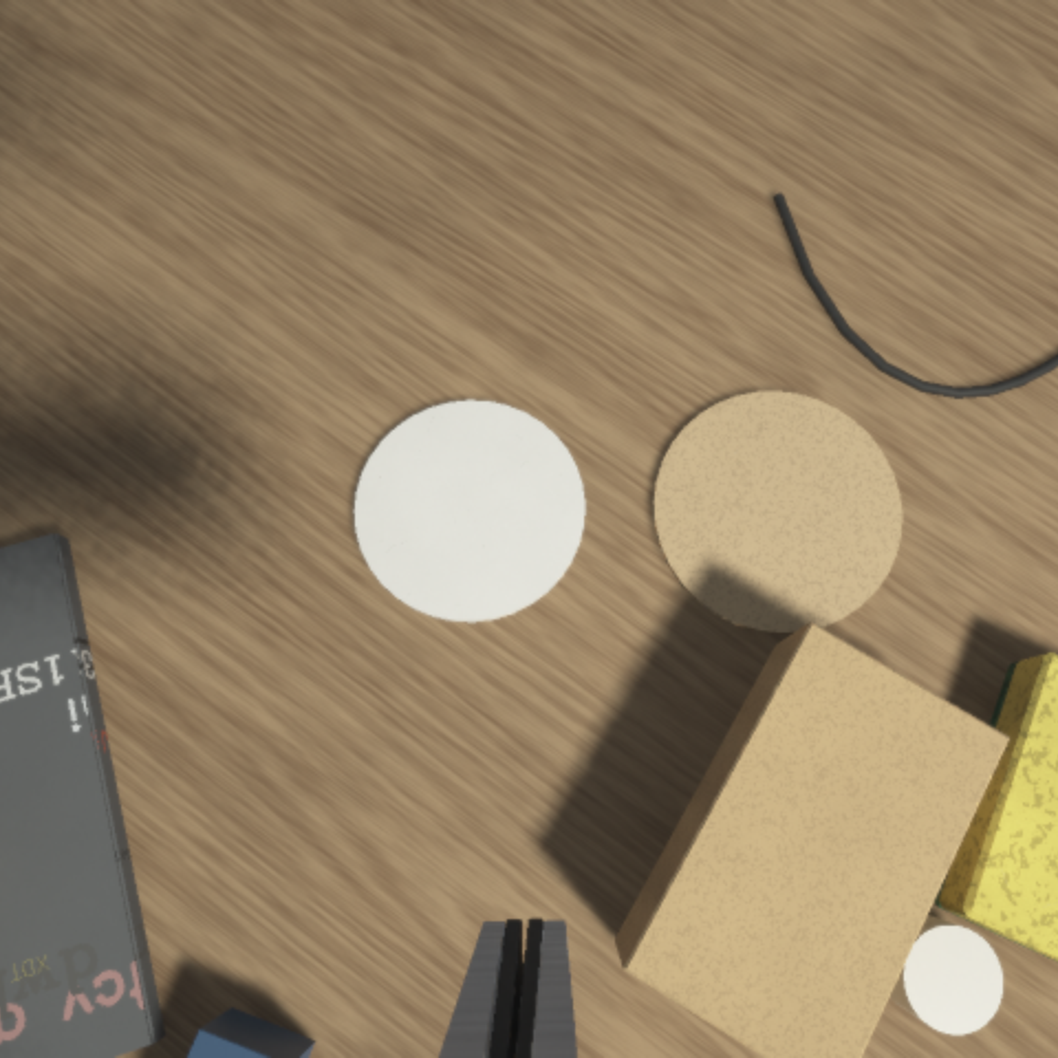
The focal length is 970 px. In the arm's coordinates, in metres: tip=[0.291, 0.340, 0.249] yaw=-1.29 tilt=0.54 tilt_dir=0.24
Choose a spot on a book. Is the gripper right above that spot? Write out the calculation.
Book: at (27, 823)
Where the gripper would land: (549, 853)
Error right in the picture ≈ -0.170 m
Error up in the picture ≈ 0.012 m
Picture right, in the arm's axes = (cos(yaw), sin(yaw)) = (cos(-1.29), sin(-1.29)) = (0.277, -0.961)
Picture up, in the arm's axes = (-sin(yaw), cos(yaw)) = (0.961, 0.277)
Move = error right × picture right + error up × picture up = -0.170 × (0.277, -0.961) + 0.012 × (0.961, 0.277) = (-0.036, 0.167) m
Goal = tip + move = (0.291, 0.340) + (-0.036, 0.167) = (0.255, 0.507) m
Length of the move = √((-0.036)² + 0.167²) = 0.171 m
Lined up (within 0.02 m)? 0.171 ≥ 0.02, so no
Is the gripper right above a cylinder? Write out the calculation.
Cylinder: at (951, 979)
Where the gripper would land: (549, 853)
Error right in the picture ≈ 0.127 m
Error up in the picture ≈ -0.037 m
Picture right, in the arm's axes = (cos(yaw), sin(yaw)) = (cos(-1.29), sin(-1.29)) = (0.277, -0.961)
Picture up, in the arm's axes = (-sin(yaw), cos(yaw)) = (0.961, 0.277)
Move = error right × picture right + error up × picture up = 0.127 × (0.277, -0.961) + (-0.037) × (0.961, 0.277) = (0.000, -0.132) m
Goal = tip + move = (0.291, 0.340) + (0.000, -0.132) = (0.291, 0.208) m
Length of the move = √(0.000² + (-0.132)²) = 0.132 m
Lined up (within 0.02 m)? 0.132 ≥ 0.02, so no
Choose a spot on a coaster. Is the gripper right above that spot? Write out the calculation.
Coaster: at (470, 510)
Where the gripper would land: (549, 853)
Error right in the picture ≈ -0.030 m
Error up in the picture ≈ 0.122 m
Picture right, in the arm's axes = (cos(yaw), sin(yaw)) = (cos(-1.29), sin(-1.29)) = (0.277, -0.961)
Picture up, in the arm's axes = (-sin(yaw), cos(yaw)) = (0.961, 0.277)
Move = error right × picture right + error up × picture up = -0.030 × (0.277, -0.961) + 0.122 × (0.961, 0.277) = (0.109, 0.063) m
Goal = tip + move = (0.291, 0.340) + (0.109, 0.063) = (0.400, 0.403) m
Length of the move = √(0.109² + 0.063²) = 0.126 m
Lined up (within 0.02 m)? 0.126 ≥ 0.02, so no
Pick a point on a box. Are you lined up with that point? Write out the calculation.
Box: at (810, 851)
Where the gripper would land: (549, 853)
Error right in the picture ≈ 0.078 m
Error up in the picture ≈ 0.004 m
Picture right, in the arm's axes = (cos(yaw), sin(yaw)) = (cos(-1.29), sin(-1.29)) = (0.277, -0.961)
Picture up, in the arm's axes = (-sin(yaw), cos(yaw)) = (0.961, 0.277)
Move = error right × picture right + error up × picture up = 0.078 × (0.277, -0.961) + 0.004 × (0.961, 0.277) = (0.025, -0.074) m
Goal = tip + move = (0.291, 0.340) + (0.025, -0.074) = (0.316, 0.266) m
Length of the move = √(0.025² + (-0.074)²) = 0.078 m
Lined up (within 0.02 m)? 0.078 ≥ 0.02, so no
